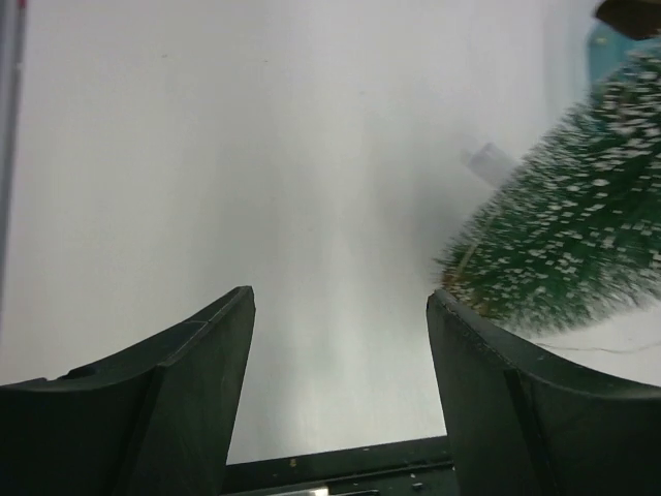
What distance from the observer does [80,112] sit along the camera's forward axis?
42.1cm

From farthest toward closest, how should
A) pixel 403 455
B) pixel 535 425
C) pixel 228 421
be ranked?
pixel 403 455 → pixel 228 421 → pixel 535 425

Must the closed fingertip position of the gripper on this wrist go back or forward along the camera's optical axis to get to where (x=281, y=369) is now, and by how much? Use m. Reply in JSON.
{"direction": "forward", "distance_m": 0.243}

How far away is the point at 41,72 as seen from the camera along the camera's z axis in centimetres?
42.5

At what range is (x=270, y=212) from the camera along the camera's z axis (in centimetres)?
42.4

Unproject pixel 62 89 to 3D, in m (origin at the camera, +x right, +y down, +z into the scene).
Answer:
(-0.291, -0.169, 0.424)

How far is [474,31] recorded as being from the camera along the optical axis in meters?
0.514

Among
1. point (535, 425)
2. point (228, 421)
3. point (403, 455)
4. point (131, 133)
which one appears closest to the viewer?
point (535, 425)

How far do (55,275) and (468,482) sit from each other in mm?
414

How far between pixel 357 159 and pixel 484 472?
1.288ft

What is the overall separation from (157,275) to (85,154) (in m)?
0.150

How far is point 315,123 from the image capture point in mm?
455

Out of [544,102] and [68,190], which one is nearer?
[68,190]

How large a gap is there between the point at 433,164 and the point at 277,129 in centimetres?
18.1

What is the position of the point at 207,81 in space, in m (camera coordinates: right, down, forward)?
(-0.144, -0.187, 0.449)

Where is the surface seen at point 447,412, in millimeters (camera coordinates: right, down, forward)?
(34, 50, 122)

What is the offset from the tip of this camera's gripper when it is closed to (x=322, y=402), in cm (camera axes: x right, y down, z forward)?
(-1.4, 13.0, 24.1)

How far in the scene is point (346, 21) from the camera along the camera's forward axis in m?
0.491

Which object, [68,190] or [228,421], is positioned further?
[68,190]

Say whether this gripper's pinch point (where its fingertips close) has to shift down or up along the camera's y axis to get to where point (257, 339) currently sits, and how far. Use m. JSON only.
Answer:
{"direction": "down", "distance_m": 0.070}

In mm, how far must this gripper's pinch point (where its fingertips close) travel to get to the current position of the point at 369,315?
272

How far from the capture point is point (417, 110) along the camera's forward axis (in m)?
0.477

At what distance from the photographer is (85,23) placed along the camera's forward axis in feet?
1.458

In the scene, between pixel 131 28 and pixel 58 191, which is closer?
pixel 58 191

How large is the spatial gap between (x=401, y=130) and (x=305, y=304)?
0.228 metres

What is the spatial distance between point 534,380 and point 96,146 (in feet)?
1.528

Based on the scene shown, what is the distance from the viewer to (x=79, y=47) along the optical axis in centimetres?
43.7
